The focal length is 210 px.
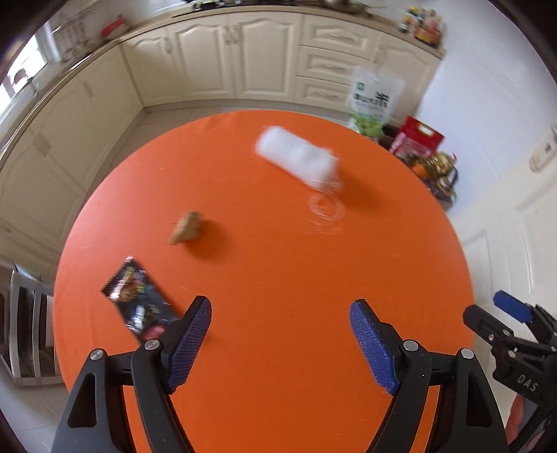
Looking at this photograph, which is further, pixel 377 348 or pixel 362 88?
pixel 362 88

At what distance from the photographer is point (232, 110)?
137.9 cm

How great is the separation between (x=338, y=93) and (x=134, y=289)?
1.504 metres

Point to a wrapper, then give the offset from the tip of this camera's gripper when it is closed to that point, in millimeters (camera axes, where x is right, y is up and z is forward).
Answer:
(138, 301), offset (-142, -24, 54)

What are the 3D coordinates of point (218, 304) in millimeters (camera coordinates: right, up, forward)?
(-57, -57, 195)

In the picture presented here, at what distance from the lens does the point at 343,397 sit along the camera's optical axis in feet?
0.533

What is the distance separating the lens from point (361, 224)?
23.4 cm

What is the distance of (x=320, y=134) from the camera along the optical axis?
0.289 m

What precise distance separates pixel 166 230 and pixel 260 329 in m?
0.145

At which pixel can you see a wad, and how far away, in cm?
(296,159), 23.9 cm

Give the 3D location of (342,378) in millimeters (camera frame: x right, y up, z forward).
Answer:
(59, -125, 170)

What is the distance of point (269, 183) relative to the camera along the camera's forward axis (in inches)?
9.84

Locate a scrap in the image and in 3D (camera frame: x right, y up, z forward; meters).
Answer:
(186, 227), at (-0.091, 0.016, 0.205)

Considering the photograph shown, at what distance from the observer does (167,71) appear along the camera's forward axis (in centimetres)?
105.8

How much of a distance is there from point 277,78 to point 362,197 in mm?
1342

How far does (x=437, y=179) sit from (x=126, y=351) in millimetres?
1188

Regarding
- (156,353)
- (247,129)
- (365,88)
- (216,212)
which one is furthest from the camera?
(365,88)

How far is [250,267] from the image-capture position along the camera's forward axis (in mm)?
211

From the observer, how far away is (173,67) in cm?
103.2
